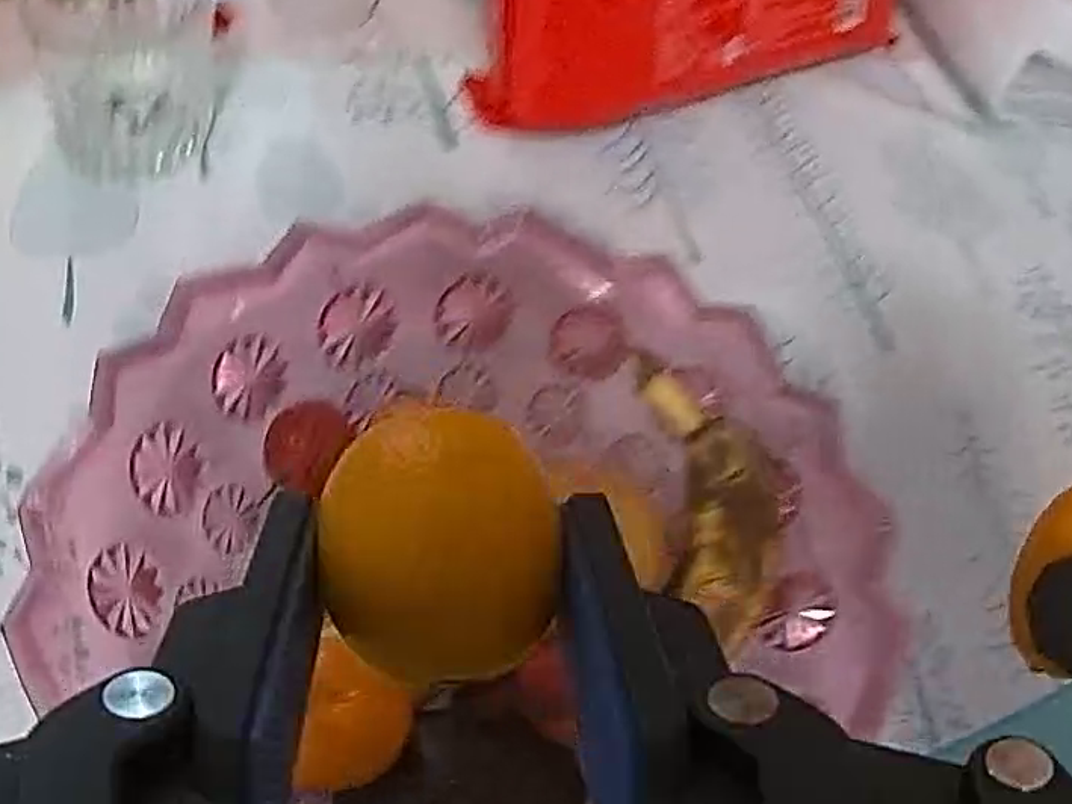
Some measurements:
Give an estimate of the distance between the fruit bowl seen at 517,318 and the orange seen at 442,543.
Just about 0.238 m.
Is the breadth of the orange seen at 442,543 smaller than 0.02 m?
No.
